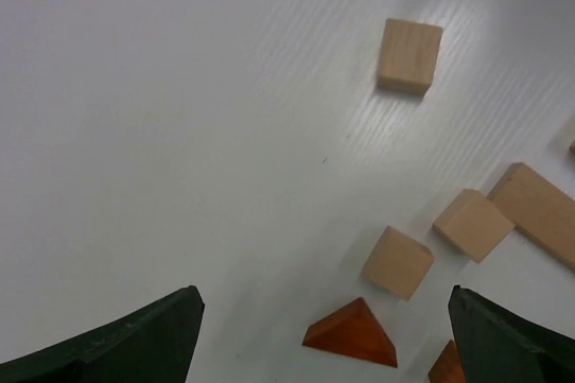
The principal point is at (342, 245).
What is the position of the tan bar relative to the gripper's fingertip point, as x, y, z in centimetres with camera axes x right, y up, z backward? (13.3, 3.1, -8.7)
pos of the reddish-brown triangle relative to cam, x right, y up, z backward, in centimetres (0.6, -5.1, -24.3)
